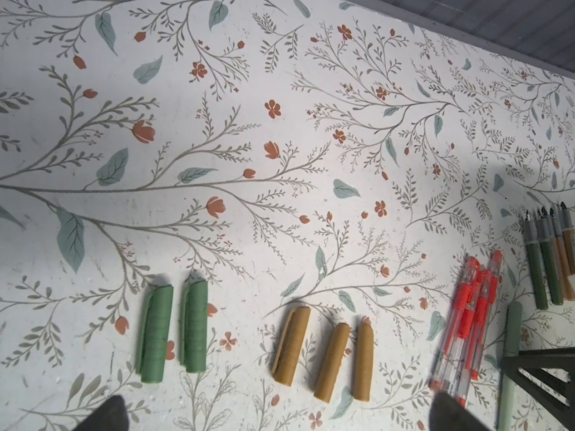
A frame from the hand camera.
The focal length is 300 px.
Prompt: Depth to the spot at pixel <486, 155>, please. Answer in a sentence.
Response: Relative to the camera, the spot at pixel <486, 155> sits at a depth of 42.8cm.

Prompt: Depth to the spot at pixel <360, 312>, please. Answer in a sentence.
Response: Relative to the camera, the spot at pixel <360, 312> sits at a depth of 27.5cm.

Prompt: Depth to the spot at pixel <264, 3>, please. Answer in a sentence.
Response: Relative to the camera, the spot at pixel <264, 3> sits at a depth of 31.7cm.

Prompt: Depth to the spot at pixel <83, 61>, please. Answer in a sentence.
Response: Relative to the camera, the spot at pixel <83, 61> sits at a depth of 22.4cm.

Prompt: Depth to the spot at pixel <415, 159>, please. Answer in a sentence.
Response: Relative to the camera, the spot at pixel <415, 159> sits at a depth of 36.1cm.

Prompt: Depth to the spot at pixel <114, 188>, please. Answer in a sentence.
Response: Relative to the camera, the spot at pixel <114, 188> sits at a depth of 21.1cm.

